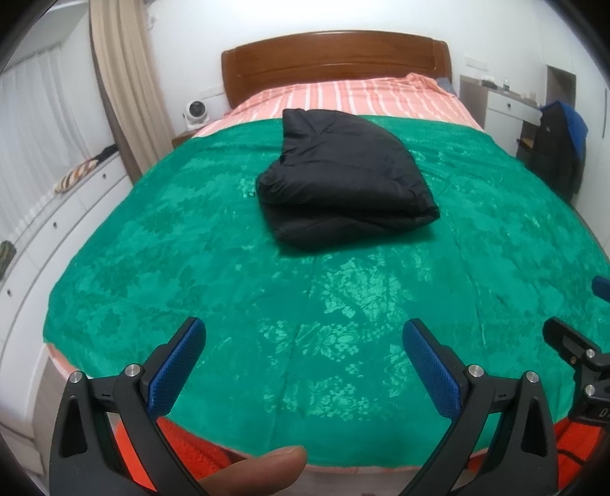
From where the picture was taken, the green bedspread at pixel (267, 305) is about 32.8 cm away.
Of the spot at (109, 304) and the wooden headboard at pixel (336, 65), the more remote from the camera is the wooden headboard at pixel (336, 65).
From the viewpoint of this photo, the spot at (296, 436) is 19.7 cm away.
